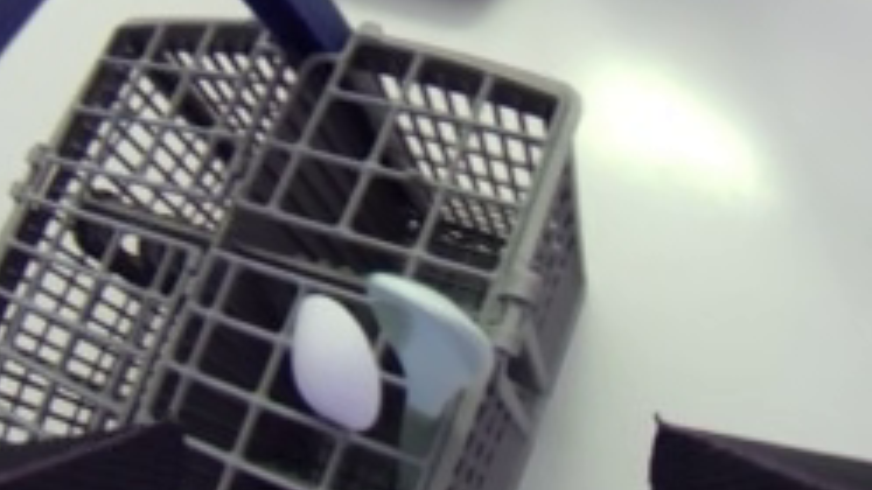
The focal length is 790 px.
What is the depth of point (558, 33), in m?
0.34
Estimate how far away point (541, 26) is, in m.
0.34
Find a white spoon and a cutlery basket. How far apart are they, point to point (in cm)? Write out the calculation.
White spoon: at (334, 355), depth ≈ 14.3 cm
Cutlery basket: at (390, 64), depth ≈ 20.5 cm
Gap across the image ≈ 6.7 cm
Depth gap = 20.5 − 14.3 = 6.2 cm
Distance = √(gap across the image² + depth gap²) = √(6.7² + 6.2²) = 9.1 cm
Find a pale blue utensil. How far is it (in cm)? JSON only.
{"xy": [432, 334], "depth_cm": 13.6}
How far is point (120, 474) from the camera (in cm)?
8.5
